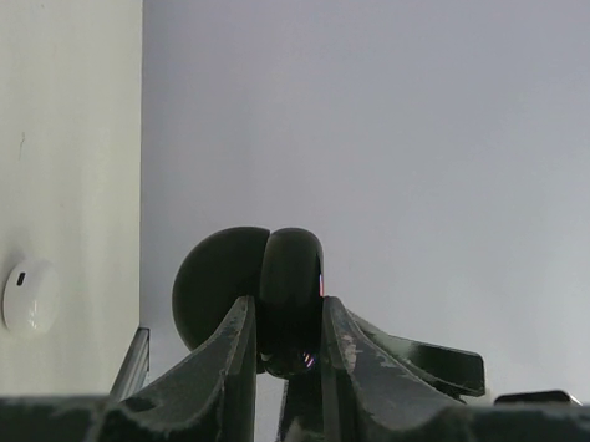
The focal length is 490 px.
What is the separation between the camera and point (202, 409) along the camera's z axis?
0.221 ft

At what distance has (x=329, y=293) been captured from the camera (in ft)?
2.663

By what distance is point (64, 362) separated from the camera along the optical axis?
392 mm

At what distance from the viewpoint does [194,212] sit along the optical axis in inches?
29.65

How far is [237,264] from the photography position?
0.526ft

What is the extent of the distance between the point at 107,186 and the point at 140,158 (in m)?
0.173

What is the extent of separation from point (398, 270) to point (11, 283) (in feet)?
2.087

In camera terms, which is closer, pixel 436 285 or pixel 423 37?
pixel 423 37

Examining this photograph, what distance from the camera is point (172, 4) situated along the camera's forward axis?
672 mm

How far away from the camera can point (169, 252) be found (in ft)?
2.515

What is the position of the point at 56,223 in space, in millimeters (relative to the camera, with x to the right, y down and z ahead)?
(-176, 2, 357)

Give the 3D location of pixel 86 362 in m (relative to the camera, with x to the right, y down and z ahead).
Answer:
(-0.199, 0.135, 0.456)

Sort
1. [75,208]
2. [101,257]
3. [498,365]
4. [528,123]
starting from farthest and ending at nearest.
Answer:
1. [498,365]
2. [528,123]
3. [101,257]
4. [75,208]

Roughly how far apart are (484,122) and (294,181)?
1.020ft

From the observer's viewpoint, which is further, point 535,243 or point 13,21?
point 535,243

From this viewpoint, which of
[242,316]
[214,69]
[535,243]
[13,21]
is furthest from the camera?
[535,243]

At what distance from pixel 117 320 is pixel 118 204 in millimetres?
144

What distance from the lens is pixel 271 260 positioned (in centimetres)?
14.3

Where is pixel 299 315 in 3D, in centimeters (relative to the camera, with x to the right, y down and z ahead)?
(0.1, 2.7, 13.8)

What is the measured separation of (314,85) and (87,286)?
0.437 m

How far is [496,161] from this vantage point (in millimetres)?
778

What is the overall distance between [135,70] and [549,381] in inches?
35.35

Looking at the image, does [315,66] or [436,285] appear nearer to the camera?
[315,66]
